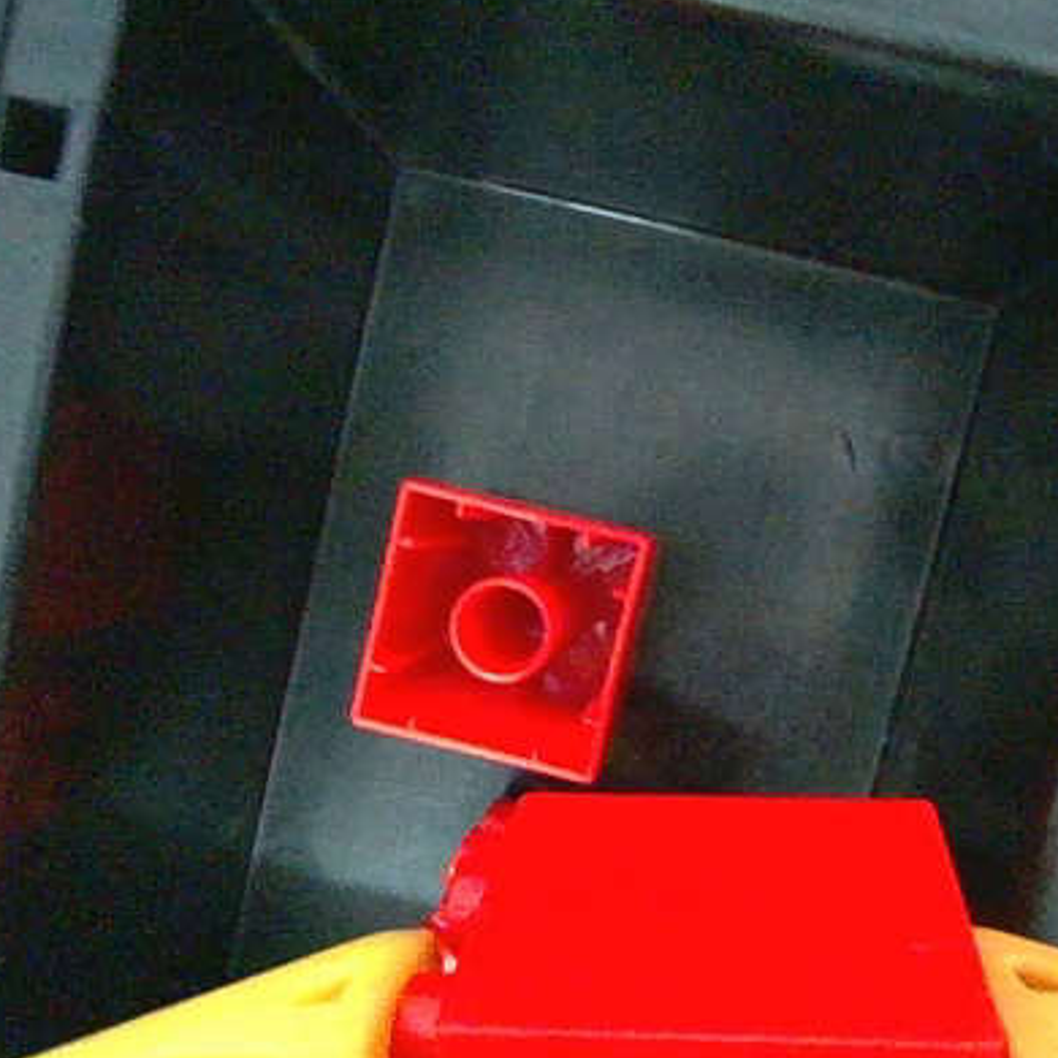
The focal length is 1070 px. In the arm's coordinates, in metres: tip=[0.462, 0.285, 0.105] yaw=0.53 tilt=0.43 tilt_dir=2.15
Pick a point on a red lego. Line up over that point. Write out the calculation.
Red lego: pixel (706, 1024)
Where the gripper would land: (682, 991)
Error right in the image ~ 0.002 m
Error up in the image ~ 0.008 m (measured in the arm's xy plane; from this camera angle, the point appears below the landing spot)
Image right, in the arm's axes = (cos(yaw), sin(yaw)) = (cos(0.53), sin(0.53)) = (0.863, 0.506)
Image up, in the arm's axes = (-sin(yaw), cos(yaw)) = (-0.506, 0.863)
Move = error right * image right + error up * image up = 0.002 * (0.863, 0.506) + 0.008 * (-0.506, 0.863) = (-0.002, 0.008) m
Goal = tip + move = (0.462, 0.285) + (-0.002, 0.008) = (0.460, 0.293) m
Distance to move = sqrt((-0.002)**2 + 0.008**2) = 0.008 m
Lined up to begin with (within 0.02 m)? 0.008 < 0.02, so yes
